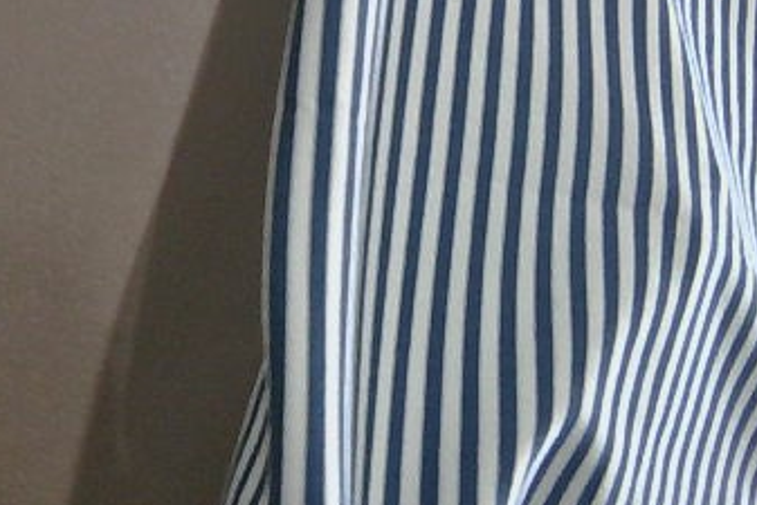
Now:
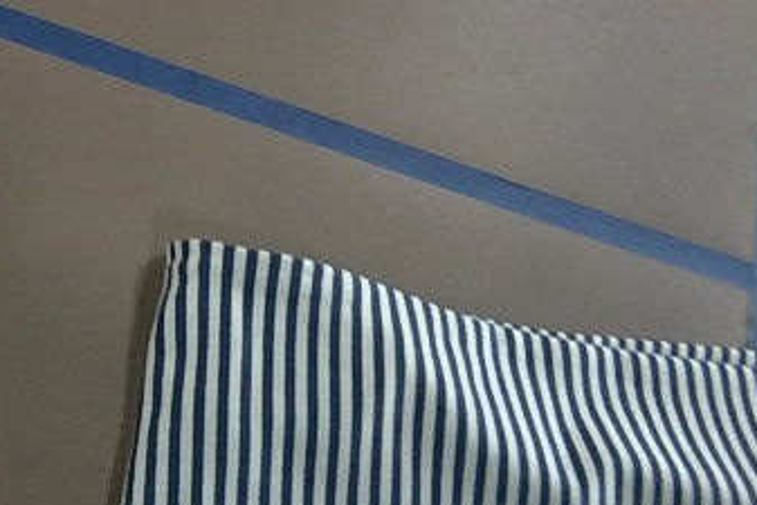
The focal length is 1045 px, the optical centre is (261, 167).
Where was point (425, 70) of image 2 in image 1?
out of view
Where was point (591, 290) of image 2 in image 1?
out of view
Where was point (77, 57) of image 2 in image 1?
out of view
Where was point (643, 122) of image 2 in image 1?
out of view
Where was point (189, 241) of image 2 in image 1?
out of view
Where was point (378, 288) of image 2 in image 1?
out of view
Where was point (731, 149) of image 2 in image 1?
out of view
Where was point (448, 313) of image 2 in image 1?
out of view
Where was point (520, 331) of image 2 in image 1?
out of view
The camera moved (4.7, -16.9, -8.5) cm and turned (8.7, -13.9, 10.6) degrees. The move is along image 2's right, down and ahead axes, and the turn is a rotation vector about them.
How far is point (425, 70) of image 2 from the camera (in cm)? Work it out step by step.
Match in image 1: out of view, so can't triangulate
Estimated depth ~ 34.1 cm
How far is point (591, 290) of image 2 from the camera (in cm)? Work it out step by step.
Match in image 1: out of view, so can't triangulate
Estimated depth ~ 33.4 cm
